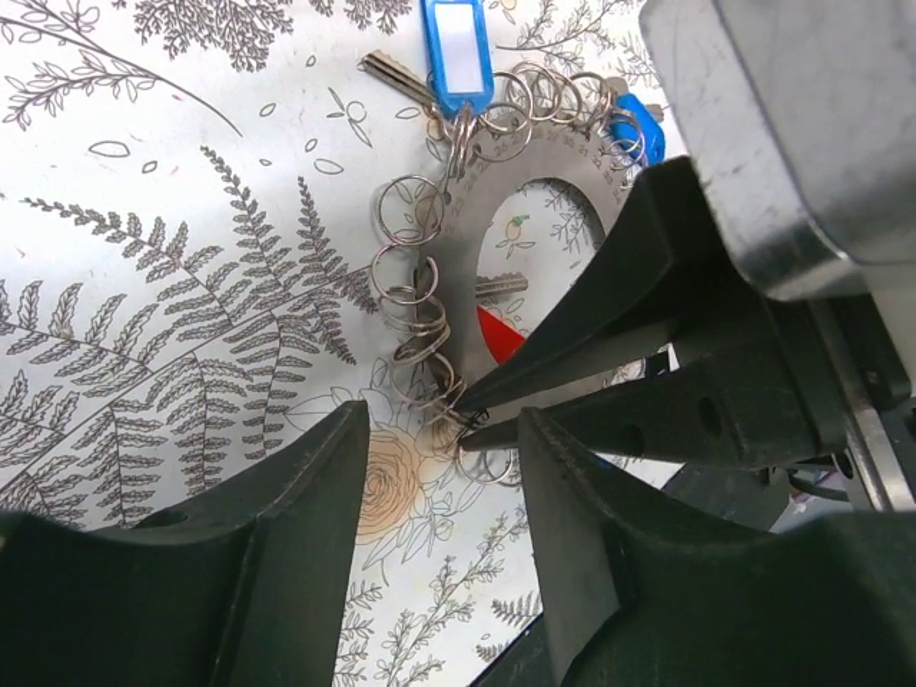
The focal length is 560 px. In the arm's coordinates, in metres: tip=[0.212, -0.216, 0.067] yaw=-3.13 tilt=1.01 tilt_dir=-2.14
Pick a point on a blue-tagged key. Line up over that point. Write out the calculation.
Blue-tagged key: pixel (455, 29)
Where the gripper would land: (343, 391)
Offset right in the image ≈ 0.043 m
Offset up in the image ≈ 0.127 m
Image right, in the arm's axes = (cos(yaw), sin(yaw)) = (cos(-3.13), sin(-3.13)) = (-1.000, -0.012)
Image up, in the arm's axes = (-sin(yaw), cos(yaw)) = (0.012, -1.000)
Move = offset right × image right + offset up × image up = 0.043 × (-1.000, -0.012) + 0.127 × (0.012, -1.000) = (-0.041, -0.128) m
New position = tip + move = (0.212, -0.216) + (-0.041, -0.128) = (0.171, -0.344) m
Length of the move = √((-0.041)² + (-0.128)²) = 0.134 m
Already lined up (within 0.02 m)? 0.134 ≥ 0.02, so no
